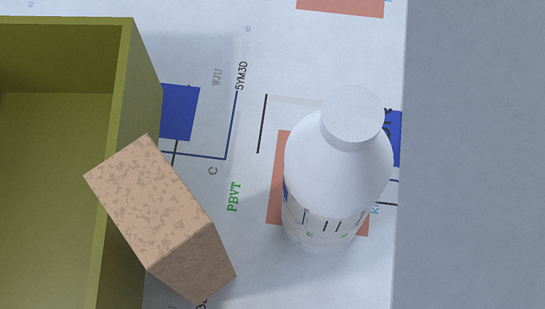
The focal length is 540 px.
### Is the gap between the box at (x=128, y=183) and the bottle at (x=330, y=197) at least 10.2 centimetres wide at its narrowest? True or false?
False.

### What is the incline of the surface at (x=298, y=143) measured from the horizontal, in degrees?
65 deg.

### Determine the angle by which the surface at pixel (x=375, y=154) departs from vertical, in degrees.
26 deg.

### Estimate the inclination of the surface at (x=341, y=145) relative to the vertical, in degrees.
0 deg.

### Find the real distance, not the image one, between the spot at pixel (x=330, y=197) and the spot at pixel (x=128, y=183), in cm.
10.6 centimetres.

